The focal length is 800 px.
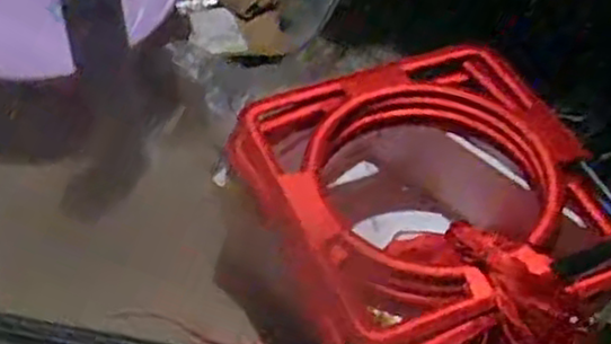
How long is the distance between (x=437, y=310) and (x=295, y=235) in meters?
0.16

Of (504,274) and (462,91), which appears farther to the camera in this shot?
(462,91)

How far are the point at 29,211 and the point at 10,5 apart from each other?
0.33 m

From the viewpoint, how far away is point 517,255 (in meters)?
0.77

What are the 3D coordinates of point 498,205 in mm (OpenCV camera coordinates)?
(241, 42, 982)

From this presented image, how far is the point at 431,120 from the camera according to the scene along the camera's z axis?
937mm

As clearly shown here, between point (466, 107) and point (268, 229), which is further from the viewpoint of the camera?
point (466, 107)

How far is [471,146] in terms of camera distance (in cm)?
94.1

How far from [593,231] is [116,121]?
606mm

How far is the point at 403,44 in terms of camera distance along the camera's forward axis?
4.067 ft

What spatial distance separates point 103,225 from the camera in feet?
3.53

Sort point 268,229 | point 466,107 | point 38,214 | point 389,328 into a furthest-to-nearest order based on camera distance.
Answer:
point 38,214 > point 466,107 > point 268,229 > point 389,328

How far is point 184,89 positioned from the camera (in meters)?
1.05

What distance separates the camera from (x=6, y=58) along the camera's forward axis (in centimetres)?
118.4

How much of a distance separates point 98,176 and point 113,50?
0.17 m

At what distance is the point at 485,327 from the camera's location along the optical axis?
2.404 feet

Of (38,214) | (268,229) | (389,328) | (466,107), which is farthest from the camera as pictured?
(38,214)

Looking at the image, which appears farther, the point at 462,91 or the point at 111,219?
the point at 111,219

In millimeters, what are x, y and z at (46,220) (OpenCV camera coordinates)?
(-335, 63, 1048)

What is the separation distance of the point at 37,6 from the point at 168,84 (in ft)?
0.93

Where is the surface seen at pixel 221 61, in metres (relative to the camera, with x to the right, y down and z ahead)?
(-0.116, -0.152, 1.106)

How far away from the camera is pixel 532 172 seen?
0.90m

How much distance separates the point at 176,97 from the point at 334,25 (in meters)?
0.31
